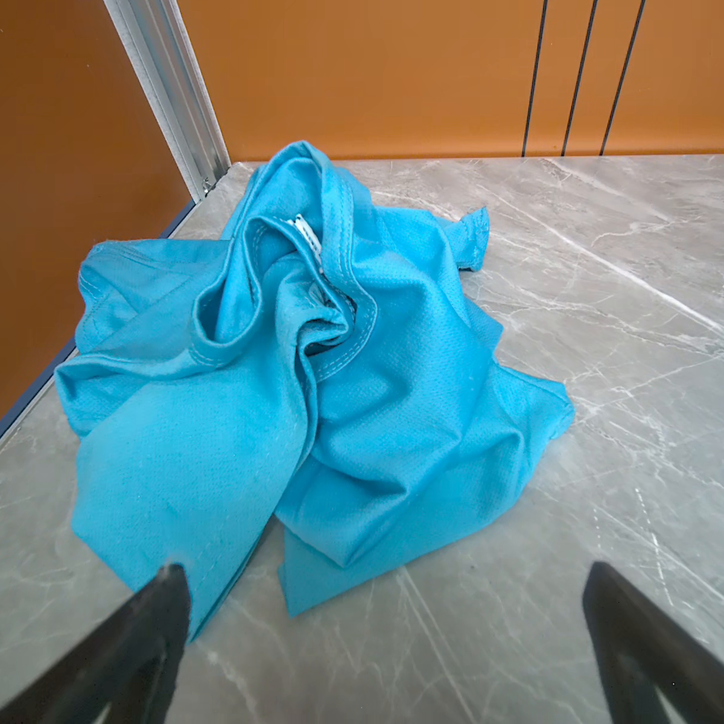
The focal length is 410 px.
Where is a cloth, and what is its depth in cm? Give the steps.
Position in the image: (283, 378)
Edges: (77, 479), (468, 299)
Apparent span = √((468 - 77)² + (479 - 299)²) = 430 px
True span ≈ 18.5 cm
Distance = focal length · true span / apparent span = 410 · 18.5 / 430 = 17.6 cm
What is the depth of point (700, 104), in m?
0.356
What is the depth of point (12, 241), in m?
0.280
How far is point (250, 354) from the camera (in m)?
0.167
